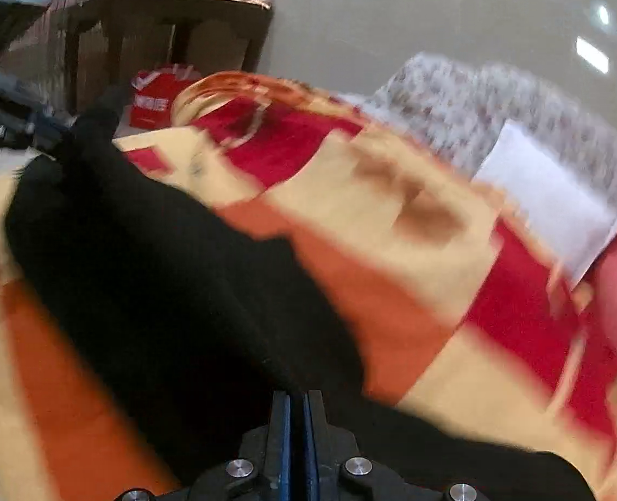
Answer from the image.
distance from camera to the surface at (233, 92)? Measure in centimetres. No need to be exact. 65
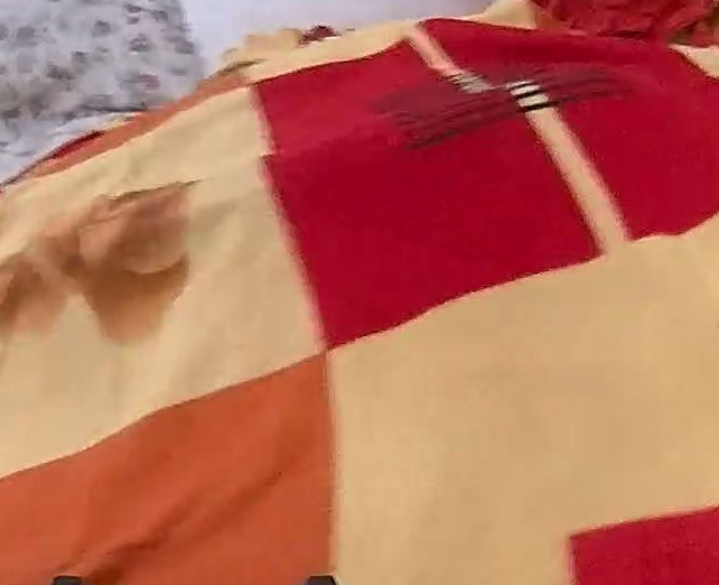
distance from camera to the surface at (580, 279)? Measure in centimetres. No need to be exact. 26
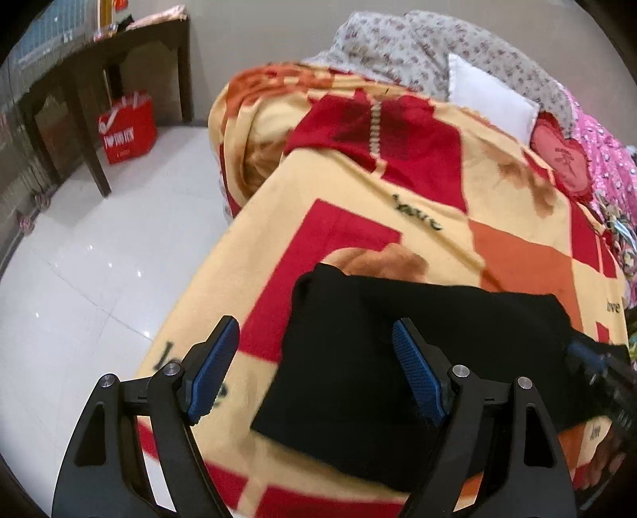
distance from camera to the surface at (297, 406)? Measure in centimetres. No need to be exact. 11
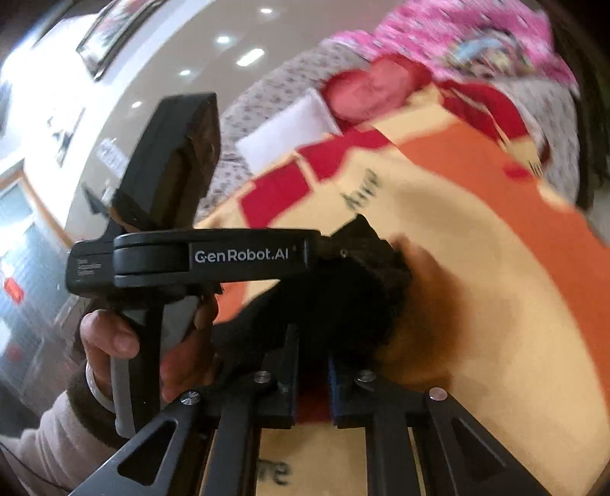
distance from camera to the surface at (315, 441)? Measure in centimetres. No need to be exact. 11
